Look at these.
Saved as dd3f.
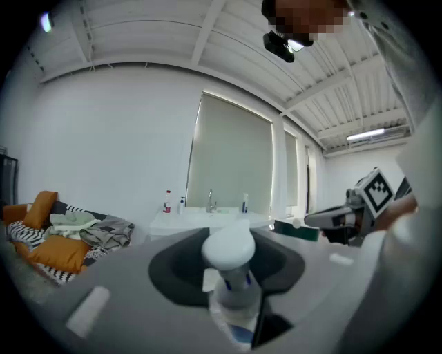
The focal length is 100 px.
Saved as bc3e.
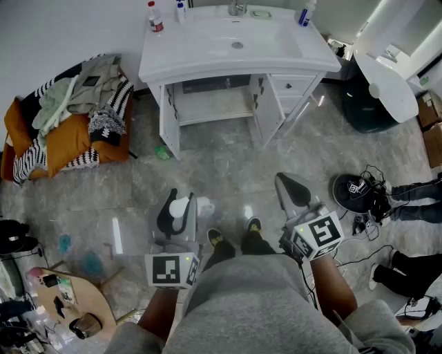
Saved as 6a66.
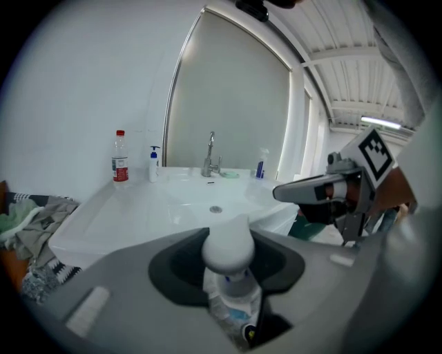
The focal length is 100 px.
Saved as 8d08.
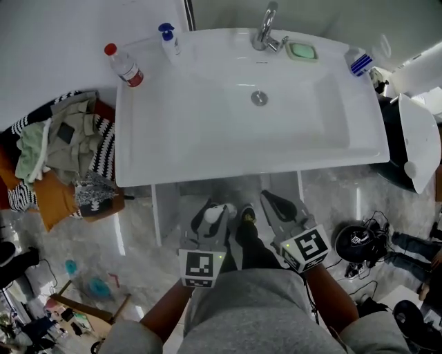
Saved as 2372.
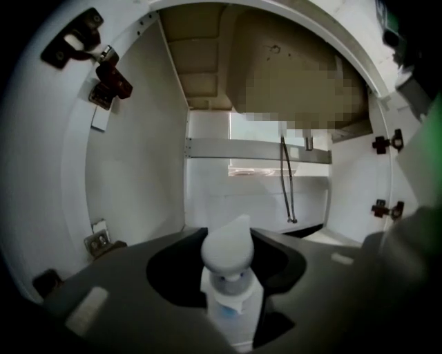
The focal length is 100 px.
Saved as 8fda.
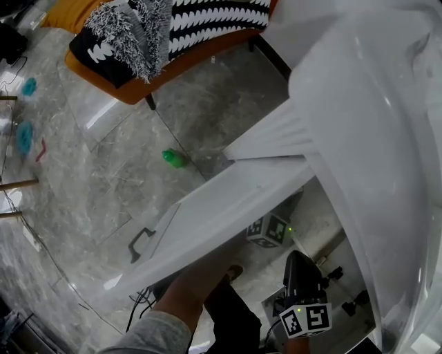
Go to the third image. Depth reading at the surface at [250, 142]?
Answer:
about 1.07 metres
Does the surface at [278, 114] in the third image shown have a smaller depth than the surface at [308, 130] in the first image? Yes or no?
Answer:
yes
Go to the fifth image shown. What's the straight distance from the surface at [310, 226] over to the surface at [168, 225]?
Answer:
about 0.76 metres
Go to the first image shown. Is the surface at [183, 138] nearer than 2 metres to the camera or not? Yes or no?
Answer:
yes
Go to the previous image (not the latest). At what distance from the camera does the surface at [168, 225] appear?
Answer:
about 0.24 metres
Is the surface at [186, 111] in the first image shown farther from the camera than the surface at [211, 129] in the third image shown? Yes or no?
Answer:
yes
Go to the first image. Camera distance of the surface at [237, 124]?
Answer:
about 1.67 metres
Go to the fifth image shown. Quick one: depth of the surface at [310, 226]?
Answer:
about 0.50 metres
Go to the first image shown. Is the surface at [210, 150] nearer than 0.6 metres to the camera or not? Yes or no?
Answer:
no
